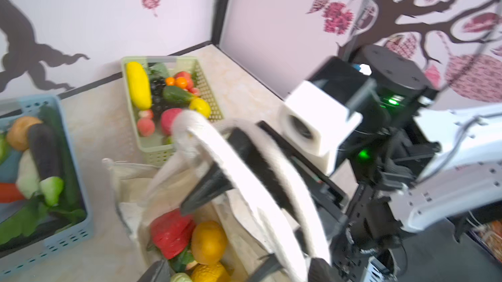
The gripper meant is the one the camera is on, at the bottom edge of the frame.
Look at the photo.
Q1. Give me the side offset to the light blue basket at (74,171), measured from the fingertips.
A1. Left: 0.283 metres.

Q2. How far forward of the tool tip is the light blue basket at (74,171), along the tool axis?
A2. Approx. 0.278 metres.

